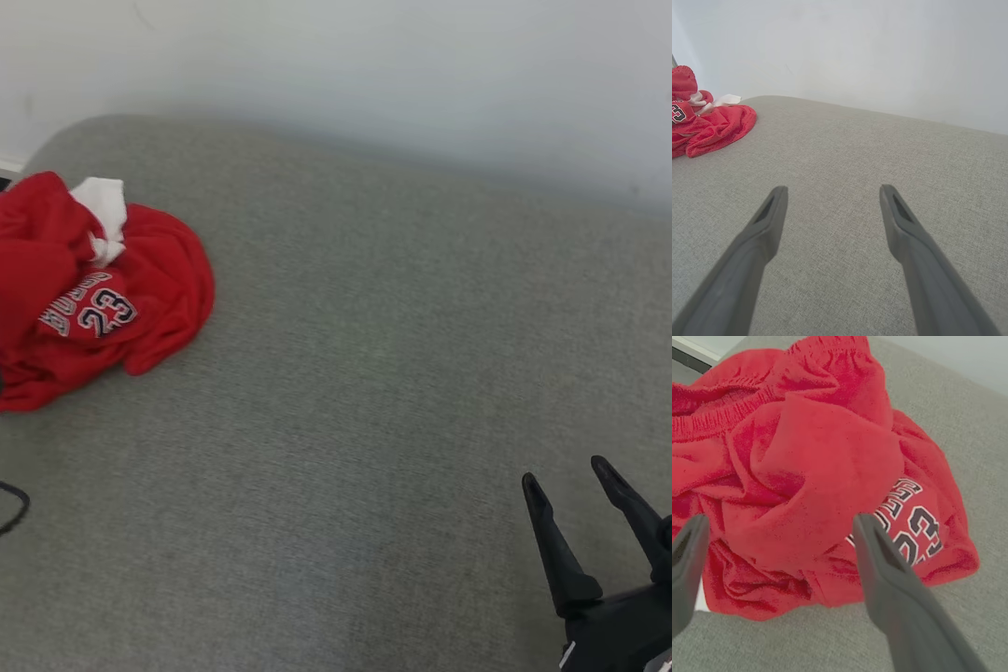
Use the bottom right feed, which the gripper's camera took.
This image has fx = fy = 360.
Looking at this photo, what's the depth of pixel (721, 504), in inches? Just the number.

7.1

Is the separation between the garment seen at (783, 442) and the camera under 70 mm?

Nope.

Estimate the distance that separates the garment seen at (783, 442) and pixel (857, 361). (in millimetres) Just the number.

75

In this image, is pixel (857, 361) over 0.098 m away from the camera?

Yep.

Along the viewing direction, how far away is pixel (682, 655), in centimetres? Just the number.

20.9

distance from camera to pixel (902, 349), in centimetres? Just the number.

42.7

